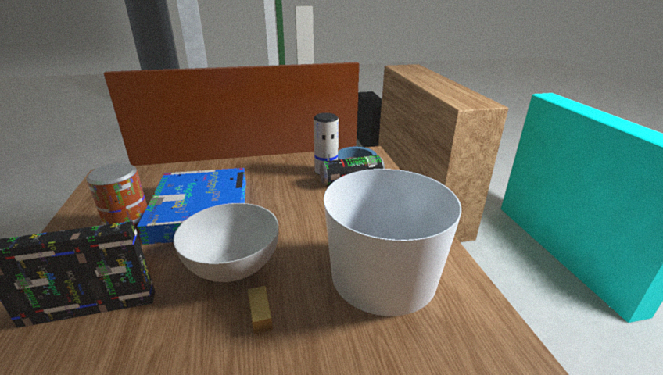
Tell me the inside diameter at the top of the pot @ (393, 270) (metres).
0.176
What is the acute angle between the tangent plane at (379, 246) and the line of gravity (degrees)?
4
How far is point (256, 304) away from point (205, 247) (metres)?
0.158
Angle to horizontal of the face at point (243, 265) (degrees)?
83
